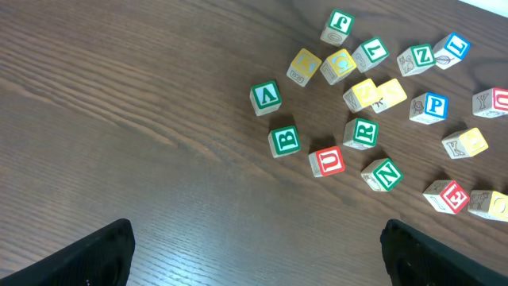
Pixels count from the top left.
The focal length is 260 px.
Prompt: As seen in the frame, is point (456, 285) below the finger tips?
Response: Yes

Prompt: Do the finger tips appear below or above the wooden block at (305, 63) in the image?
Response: Below

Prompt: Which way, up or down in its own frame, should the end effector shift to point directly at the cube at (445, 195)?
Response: Down

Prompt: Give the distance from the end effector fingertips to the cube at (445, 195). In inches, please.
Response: 12.3 in

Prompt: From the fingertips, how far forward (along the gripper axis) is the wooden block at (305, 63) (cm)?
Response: 26.1 cm

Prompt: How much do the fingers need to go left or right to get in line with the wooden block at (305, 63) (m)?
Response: Right: 0.062 m

